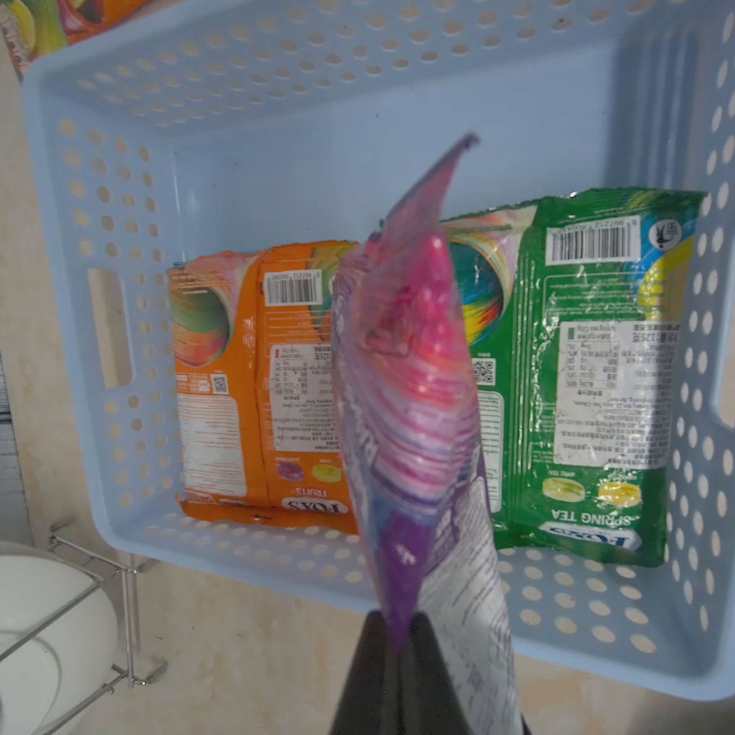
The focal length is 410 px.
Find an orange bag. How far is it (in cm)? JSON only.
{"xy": [247, 383], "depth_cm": 24.7}
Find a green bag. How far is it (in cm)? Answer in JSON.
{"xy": [603, 381], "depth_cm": 17.7}
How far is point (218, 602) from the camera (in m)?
0.345
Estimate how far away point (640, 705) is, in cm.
23.8
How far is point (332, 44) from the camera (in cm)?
18.2
